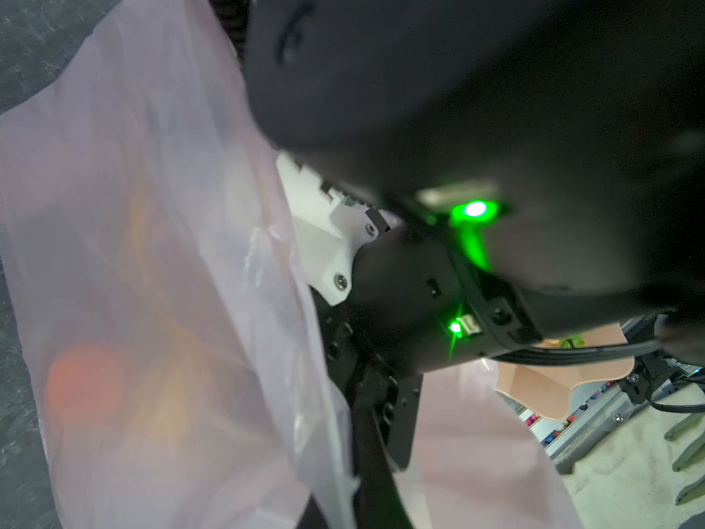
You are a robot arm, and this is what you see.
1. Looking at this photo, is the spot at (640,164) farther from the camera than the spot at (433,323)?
no
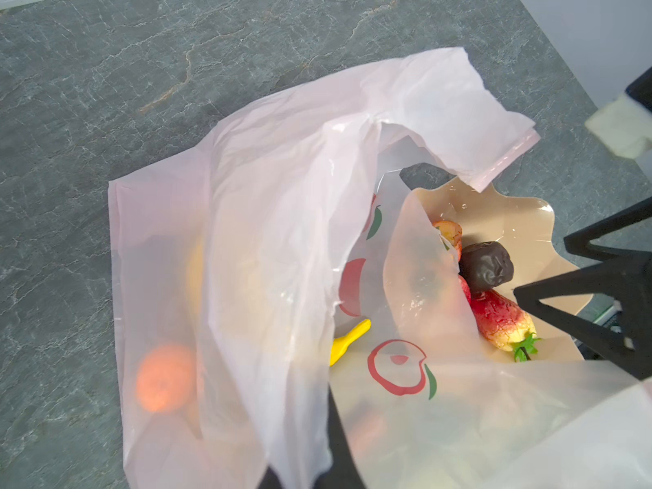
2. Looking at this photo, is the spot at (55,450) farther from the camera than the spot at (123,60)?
no
